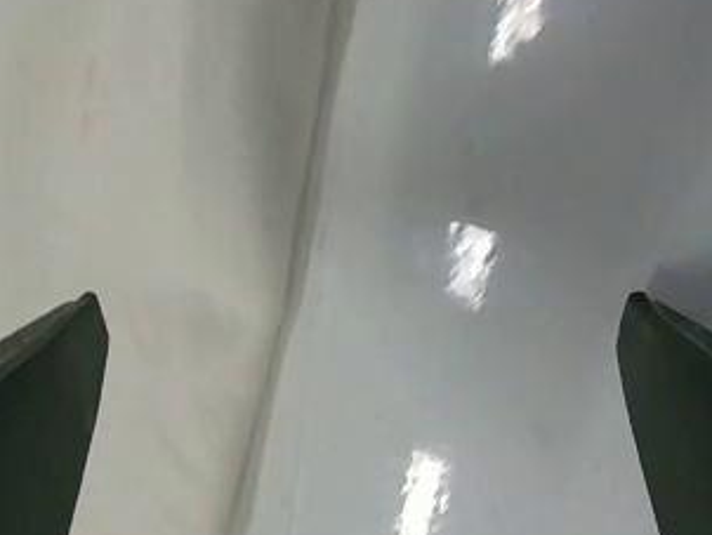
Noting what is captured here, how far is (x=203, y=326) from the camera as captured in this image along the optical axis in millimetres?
204

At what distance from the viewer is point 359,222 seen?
0.566 feet

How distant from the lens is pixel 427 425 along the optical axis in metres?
0.184

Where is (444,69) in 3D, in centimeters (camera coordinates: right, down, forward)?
(1.5, -3.3, 15.2)

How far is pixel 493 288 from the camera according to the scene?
0.537 feet

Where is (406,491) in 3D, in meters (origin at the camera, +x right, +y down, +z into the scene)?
(0.011, 0.046, 0.193)

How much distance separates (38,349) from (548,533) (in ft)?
0.340

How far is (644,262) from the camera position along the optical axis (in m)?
0.147

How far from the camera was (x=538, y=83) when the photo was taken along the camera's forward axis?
0.144m

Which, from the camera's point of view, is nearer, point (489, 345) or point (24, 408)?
point (24, 408)

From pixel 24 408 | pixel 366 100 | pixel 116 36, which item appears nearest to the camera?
pixel 24 408

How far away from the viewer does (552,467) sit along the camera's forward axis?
6.79 inches

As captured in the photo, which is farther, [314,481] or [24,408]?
[314,481]

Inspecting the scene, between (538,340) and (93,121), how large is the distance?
0.344ft

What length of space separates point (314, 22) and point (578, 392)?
0.080m

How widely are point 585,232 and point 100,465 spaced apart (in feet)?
0.498

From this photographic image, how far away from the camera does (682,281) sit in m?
0.145

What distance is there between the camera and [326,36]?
16.0cm

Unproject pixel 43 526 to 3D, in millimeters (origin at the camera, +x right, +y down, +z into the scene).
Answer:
(-42, 34, 126)

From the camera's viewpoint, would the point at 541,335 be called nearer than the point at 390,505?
Yes

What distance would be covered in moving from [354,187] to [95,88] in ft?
0.210

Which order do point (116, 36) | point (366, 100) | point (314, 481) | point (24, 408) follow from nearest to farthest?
point (24, 408), point (366, 100), point (116, 36), point (314, 481)

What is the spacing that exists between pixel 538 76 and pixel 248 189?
65 millimetres
